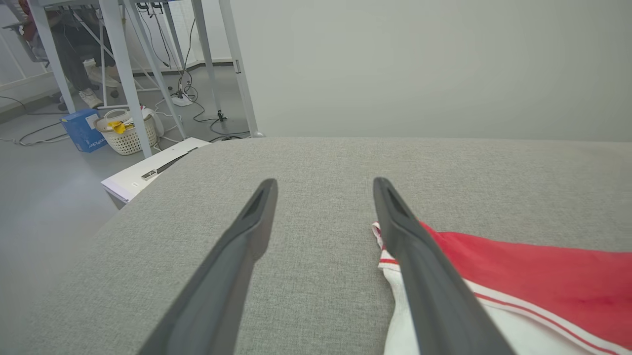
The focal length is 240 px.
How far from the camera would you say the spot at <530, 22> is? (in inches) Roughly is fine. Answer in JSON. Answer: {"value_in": 17}
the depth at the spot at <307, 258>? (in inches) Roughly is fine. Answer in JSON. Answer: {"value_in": 9}
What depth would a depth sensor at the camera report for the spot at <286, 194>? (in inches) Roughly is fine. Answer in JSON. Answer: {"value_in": 12}
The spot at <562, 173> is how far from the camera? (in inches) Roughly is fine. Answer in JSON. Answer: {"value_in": 11}
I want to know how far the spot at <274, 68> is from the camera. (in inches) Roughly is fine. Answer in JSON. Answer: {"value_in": 24}
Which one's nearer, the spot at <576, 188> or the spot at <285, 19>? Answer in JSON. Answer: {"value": "spot at <576, 188>"}
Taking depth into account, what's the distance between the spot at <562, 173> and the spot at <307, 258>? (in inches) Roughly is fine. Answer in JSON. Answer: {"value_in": 13}
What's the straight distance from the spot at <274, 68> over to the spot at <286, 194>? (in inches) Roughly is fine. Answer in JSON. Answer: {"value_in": 17}
